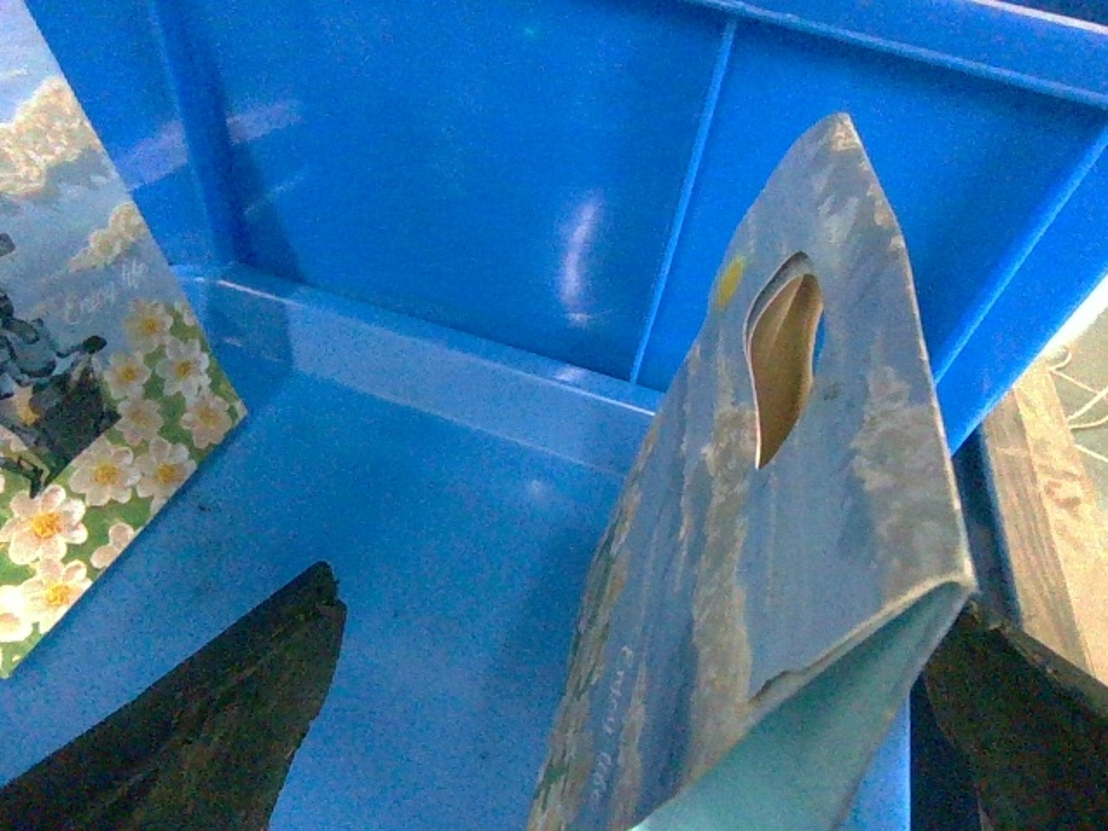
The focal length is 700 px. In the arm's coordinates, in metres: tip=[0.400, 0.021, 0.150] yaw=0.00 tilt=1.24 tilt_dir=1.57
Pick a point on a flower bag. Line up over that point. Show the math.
Flower bag: at (779, 521)
Going straight down, the gripper lands at: (607, 690)
Offset right in the image ≈ 0.017 m
Offset up in the image ≈ -0.001 m
Image right, in the arm's axes = (cos(yaw), sin(yaw)) = (cos(0.00), sin(0.00)) = (1.000, 0.000)
Image up, in the arm's axes = (-sin(yaw), cos(yaw)) = (0.000, 1.000)
Move = offset right × image right + offset up × image up = 0.017 × (1.000, 0.000) + (-0.001) × (0.000, 1.000) = (0.017, -0.001) m
New position = tip + move = (0.400, 0.021) + (0.017, -0.001) = (0.417, 0.020) m
Length of the move = √(0.017² + (-0.001)²) = 0.017 m
Already lined up (within 0.02 m)? 0.017 < 0.02, so yes
